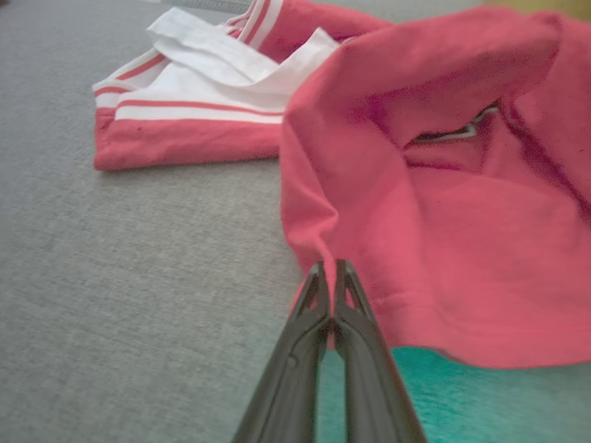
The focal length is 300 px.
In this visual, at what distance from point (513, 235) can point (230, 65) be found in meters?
0.169

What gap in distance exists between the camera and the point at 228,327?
0.111 metres

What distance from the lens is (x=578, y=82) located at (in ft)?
0.430

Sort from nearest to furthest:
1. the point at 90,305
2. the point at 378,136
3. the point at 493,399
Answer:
the point at 493,399 < the point at 90,305 < the point at 378,136

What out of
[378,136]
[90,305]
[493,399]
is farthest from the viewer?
[378,136]

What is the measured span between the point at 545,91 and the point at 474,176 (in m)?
0.060

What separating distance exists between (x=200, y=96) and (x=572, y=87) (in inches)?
7.25

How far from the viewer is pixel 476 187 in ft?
0.453

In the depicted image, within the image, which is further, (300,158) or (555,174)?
(555,174)

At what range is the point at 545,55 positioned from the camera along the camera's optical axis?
0.434ft

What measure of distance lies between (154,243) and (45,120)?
0.116 m

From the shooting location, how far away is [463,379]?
0.319 ft

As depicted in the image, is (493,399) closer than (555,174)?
Yes

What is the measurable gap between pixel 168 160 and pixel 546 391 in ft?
0.607

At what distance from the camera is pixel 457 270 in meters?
0.120

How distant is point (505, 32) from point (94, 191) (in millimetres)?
196

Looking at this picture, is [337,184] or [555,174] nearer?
[337,184]

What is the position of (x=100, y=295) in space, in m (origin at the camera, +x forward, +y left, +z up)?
(0.120, 0.074, -0.028)

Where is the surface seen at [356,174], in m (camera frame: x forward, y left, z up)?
(0.128, -0.026, 0.020)

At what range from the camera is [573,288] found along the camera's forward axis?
0.370ft

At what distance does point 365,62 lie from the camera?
12.1cm

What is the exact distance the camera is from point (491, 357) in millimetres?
98

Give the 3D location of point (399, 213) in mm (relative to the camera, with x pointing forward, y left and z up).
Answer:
(125, -44, 4)
